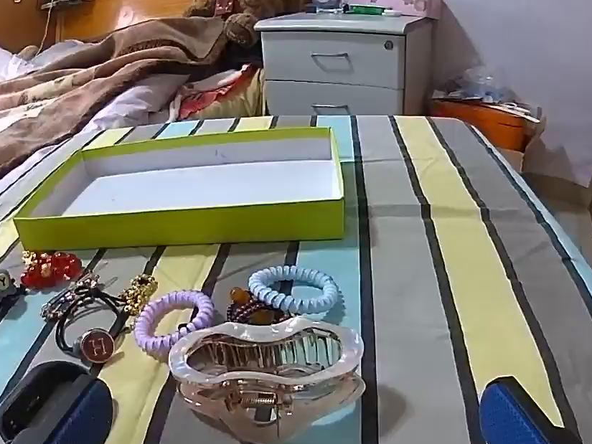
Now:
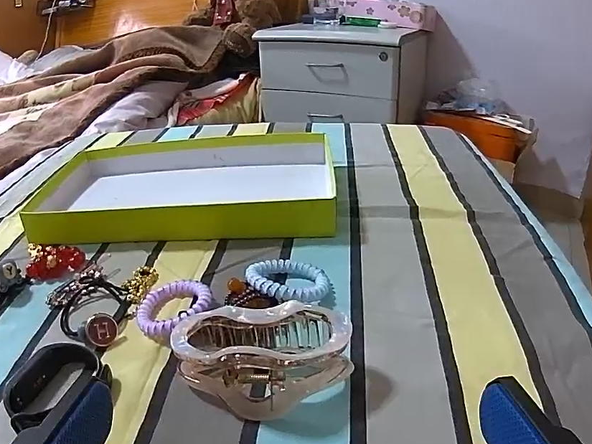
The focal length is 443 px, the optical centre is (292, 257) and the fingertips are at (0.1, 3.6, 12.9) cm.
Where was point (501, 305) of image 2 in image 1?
[519, 313]
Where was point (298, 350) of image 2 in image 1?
[305, 368]
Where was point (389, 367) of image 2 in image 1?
[402, 385]
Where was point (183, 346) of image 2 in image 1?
[182, 367]
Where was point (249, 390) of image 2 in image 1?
[253, 414]
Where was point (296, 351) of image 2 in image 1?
[303, 369]
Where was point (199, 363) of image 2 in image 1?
[200, 386]
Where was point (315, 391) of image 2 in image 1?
[324, 414]
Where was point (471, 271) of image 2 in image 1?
[487, 275]
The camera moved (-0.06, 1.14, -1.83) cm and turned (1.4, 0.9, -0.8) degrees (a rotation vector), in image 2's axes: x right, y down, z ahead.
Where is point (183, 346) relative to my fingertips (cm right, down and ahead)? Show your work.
Same point in image 1: (182, 367)
Lens distortion: too large to triangulate
Depth ~ 21.5 cm
Right of the camera ~ -5.5 cm
Down from the camera ~ 4.5 cm
From the fingertips = (right, down, depth) - fingertips = (-5.5, 4.5, 21.5) - (0.1, 3.6, 12.9) = (-5.6, 0.9, 8.6) cm
Between the fingers? no
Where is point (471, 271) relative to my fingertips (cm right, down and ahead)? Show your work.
Same point in image 1: (487, 275)
Lens distortion: too large to triangulate
Depth ~ 30.4 cm
Right of the camera ~ 13.1 cm
Down from the camera ~ 1.0 cm
From the fingertips = (right, down, depth) - fingertips = (13.1, 1.0, 30.4) - (0.1, 3.6, 12.9) = (13.0, -2.6, 17.5) cm
Between the fingers? no
